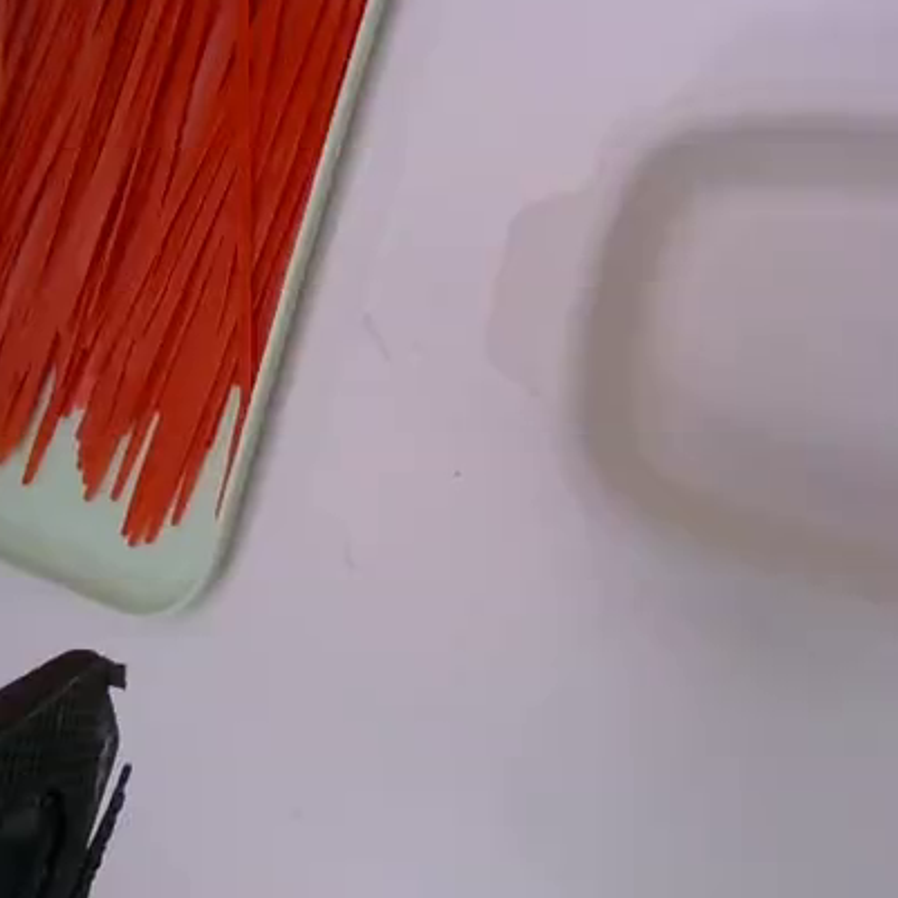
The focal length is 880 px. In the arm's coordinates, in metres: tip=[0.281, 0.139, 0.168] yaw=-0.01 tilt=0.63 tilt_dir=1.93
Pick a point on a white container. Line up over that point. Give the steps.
White container: pixel (885, 366)
Spot straight below the gripper: (695, 554)
Offset right in the image ≈ 0.061 m
Offset up in the image ≈ 0.059 m
Image right, in the arm's axes = (cos(yaw), sin(yaw)) = (cos(-0.01), sin(-0.01)) = (1.000, -0.010)
Image up, in the arm's axes = (-sin(yaw), cos(yaw)) = (0.010, 1.000)
Move = offset right · image right + offset up · image up = 0.061 · (1.000, -0.010) + 0.059 · (0.010, 1.000) = (0.062, 0.058) m
New position = tip + move = (0.281, 0.139) + (0.062, 0.058) = (0.343, 0.197) m
Length of the move = √(0.062² + 0.058²) = 0.085 m
Lined up before the move (within 0.02 m)? 0.085 ≥ 0.02, so no
